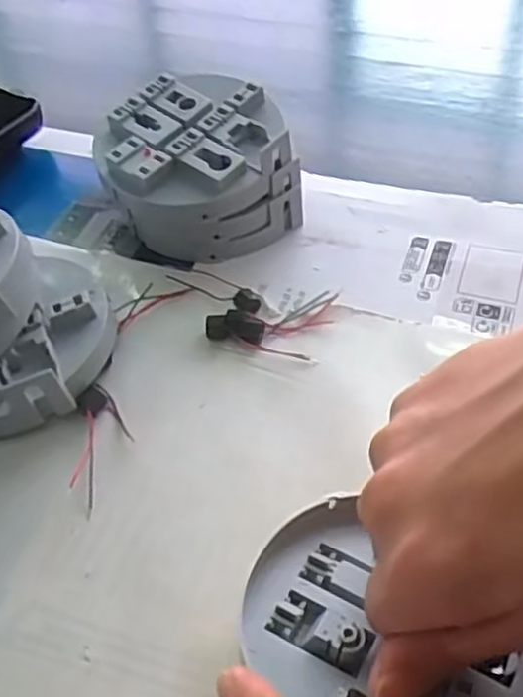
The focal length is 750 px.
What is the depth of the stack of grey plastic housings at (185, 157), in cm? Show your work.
Opposite edges: (96, 168), (300, 168)
Physical size ≈ 11.4 cm
Size in pixels = 300 - 96 = 204 px
Distance from the camera = focal length * physical size / size in pixels = 750 * 11.4 / 204 = 41.9 cm
